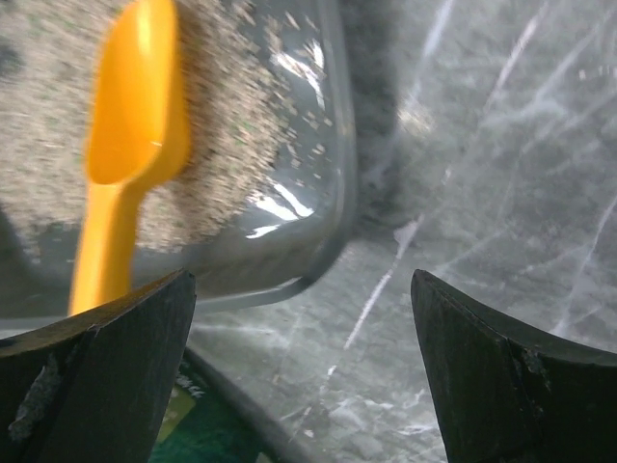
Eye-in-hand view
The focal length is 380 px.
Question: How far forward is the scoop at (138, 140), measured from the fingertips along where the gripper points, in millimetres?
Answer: 93 millimetres

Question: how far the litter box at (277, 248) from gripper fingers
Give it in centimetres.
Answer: 10.1 centimetres

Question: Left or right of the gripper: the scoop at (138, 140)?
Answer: Left

